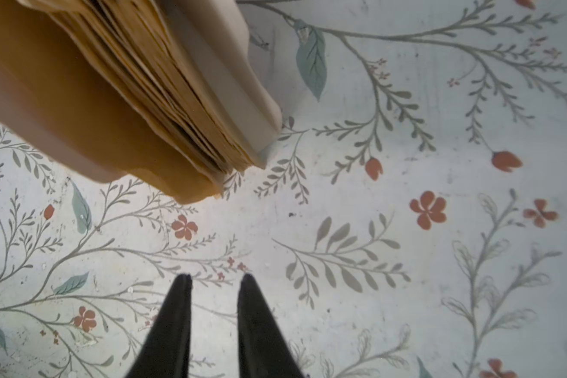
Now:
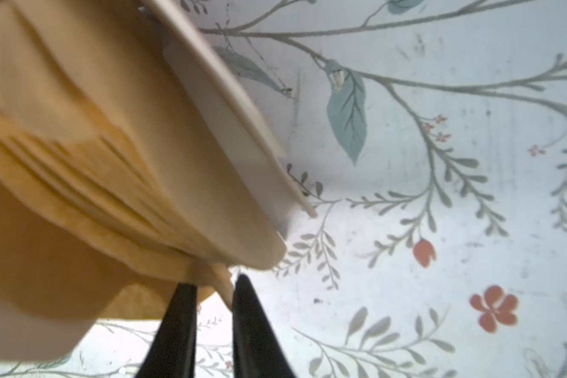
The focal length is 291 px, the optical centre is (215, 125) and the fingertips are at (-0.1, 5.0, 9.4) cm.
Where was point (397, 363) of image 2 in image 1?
[356, 262]
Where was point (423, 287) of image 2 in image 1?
[373, 196]
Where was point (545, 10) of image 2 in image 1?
out of view
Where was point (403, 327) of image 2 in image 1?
[359, 231]
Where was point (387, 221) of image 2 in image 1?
[344, 144]
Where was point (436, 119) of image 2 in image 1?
[379, 61]
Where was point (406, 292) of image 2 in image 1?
[360, 201]
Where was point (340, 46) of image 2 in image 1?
[305, 9]
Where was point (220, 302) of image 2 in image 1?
[213, 223]
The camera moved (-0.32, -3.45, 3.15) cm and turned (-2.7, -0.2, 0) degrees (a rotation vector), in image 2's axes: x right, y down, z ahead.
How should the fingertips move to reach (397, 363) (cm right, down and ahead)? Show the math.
Same point in image 1: (356, 262)
Lens distortion: small
Corrected for the turn = (356, 262) rotated by (2.7, 0.2, 0) degrees = (354, 246)
Parallax in y = 246 - 363 = -117 px
Pixels from centre = 246 - 125 = 121 px
Depth = (focal length × move down - pixels from centre × move ahead) / parallax = (291 × (-3.45) - 121 × 3.15) / (-117) = (-1003.95 - 381.15) / (-117) = -1385.1 / (-117) = 11.8 cm
Right of the camera ≈ 7.4 cm
Down from the camera ≈ 9.1 cm
Offset = (right, down, depth) - fingertips = (7.4, 9.1, 11.8) - (-0.1, 5.0, 9.4) = (7.5, 4.1, 2.4) cm
Between the fingers? no
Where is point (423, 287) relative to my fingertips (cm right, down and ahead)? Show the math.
Same point in image 1: (373, 196)
Lens distortion: small
Corrected for the turn = (373, 196) rotated by (2.7, 0.2, 0) degrees = (373, 182)
Parallax in y = 182 - 287 = -105 px
Pixels from centre = 182 - 125 = 57 px
Depth = (focal length × move down - pixels from centre × move ahead) / parallax = (291 × (-3.45) - 57 × 3.15) / (-105) = (-1003.95 - 179.55) / (-105) = -1183.5 / (-105) = 11.3 cm
Right of the camera ≈ 8.1 cm
Down from the camera ≈ 6.0 cm
Offset = (right, down, depth) - fingertips = (8.1, 6.0, 11.3) - (-0.1, 5.0, 9.4) = (8.2, 1.0, 1.9) cm
Between the fingers? no
